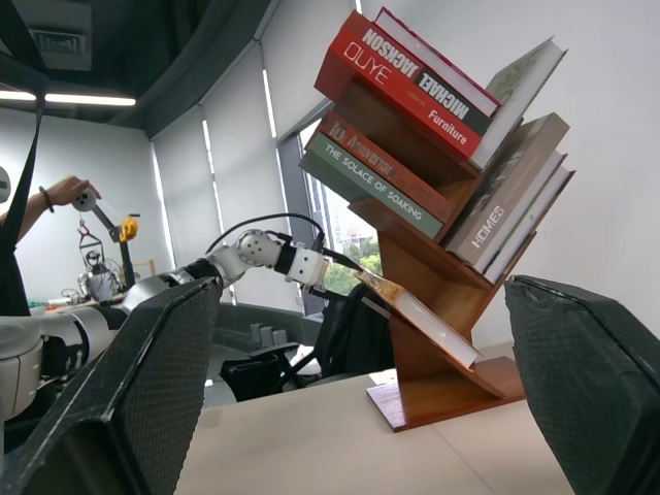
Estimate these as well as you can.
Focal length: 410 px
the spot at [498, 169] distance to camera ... 58.9 cm
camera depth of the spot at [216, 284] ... 10.6 cm
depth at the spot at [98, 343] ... 41.5 cm
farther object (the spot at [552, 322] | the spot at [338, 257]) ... The spot at [338, 257]
